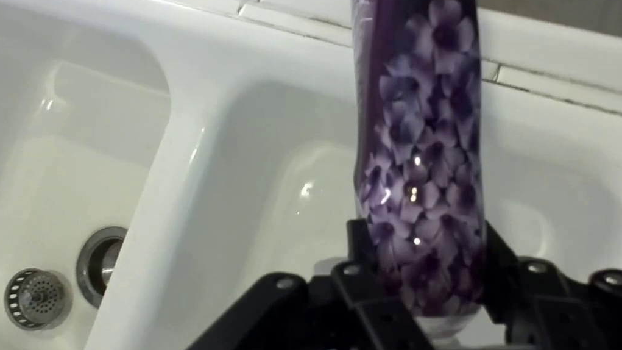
Q1. Range to the bottle at pixel (422, 124)? Answer in a sentence.
A1. I'd estimate 5.6 inches.

Q2. So how far away from us is the spot at pixel (170, 338) in this picture? Tell me briefly.
A2. Around 17.8 inches.

Q3. Checking: how far is the spot at pixel (425, 283) from the bottle at pixel (422, 124)? Tell me briefly.
A3. Best guess: 2.0 inches.

Q4. Please tell me the depth of the spot at pixel (113, 99) as seen from the camera. Answer in a sentence.
A4. It's about 26.0 inches away.

Q5. Give the depth of the spot at pixel (574, 9) relative to the camera. Tell me briefly.
A5. Looks like 50.4 inches.

Q6. the depth at the spot at pixel (106, 273)? Tell me briefly.
A6. 25.2 inches or so.

